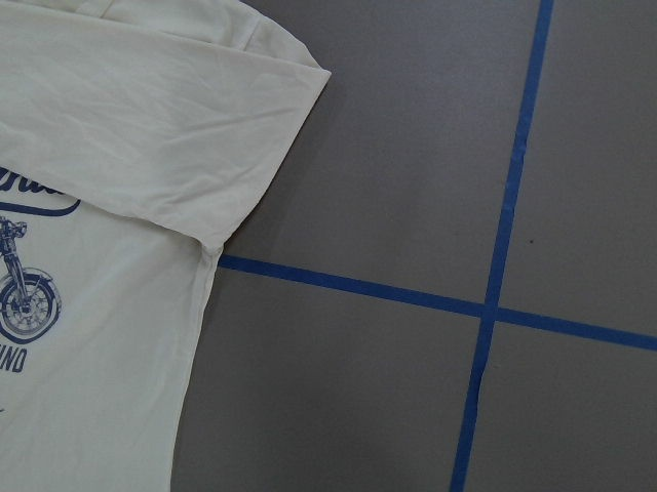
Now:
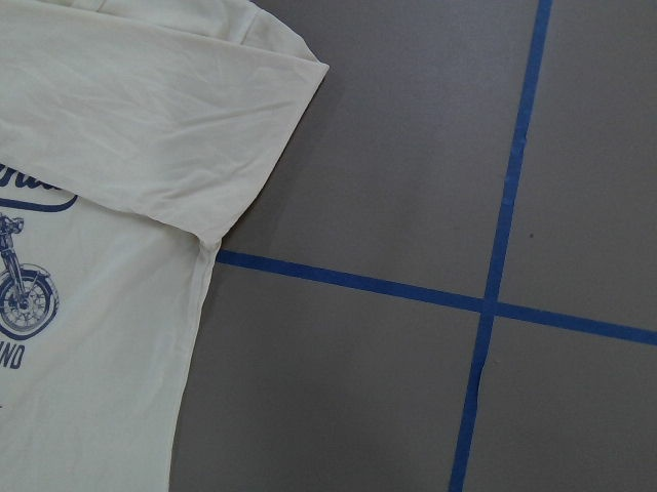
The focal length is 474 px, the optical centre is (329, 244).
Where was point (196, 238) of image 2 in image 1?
[198, 243]
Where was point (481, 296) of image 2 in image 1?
[482, 302]
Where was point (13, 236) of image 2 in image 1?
[16, 240]
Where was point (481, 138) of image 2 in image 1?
[482, 145]
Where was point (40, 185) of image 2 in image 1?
[43, 189]
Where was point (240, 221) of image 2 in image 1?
[242, 226]
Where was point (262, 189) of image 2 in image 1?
[264, 194]
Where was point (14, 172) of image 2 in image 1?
[17, 177]
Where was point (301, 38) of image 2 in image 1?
[303, 45]
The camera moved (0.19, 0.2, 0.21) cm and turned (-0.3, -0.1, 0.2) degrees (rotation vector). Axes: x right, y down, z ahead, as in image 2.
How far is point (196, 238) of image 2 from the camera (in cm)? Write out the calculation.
Match in image 1: (198, 243)
Lens distortion: small
Without the rotation = (198, 243) rotated by (0.3, 0.1, -0.2) degrees = (199, 241)
Parallax in x = 199 - 196 = 3 px, too small to triangulate
Estimated depth ≈ 34.5 cm
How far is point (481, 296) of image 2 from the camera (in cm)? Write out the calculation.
Match in image 1: (482, 302)
Lens distortion: small
Without the rotation = (482, 302) rotated by (0.3, 0.1, -0.2) degrees = (483, 299)
Parallax in y = 299 - 296 = 3 px, too small to triangulate
Estimated depth ≈ 34.4 cm
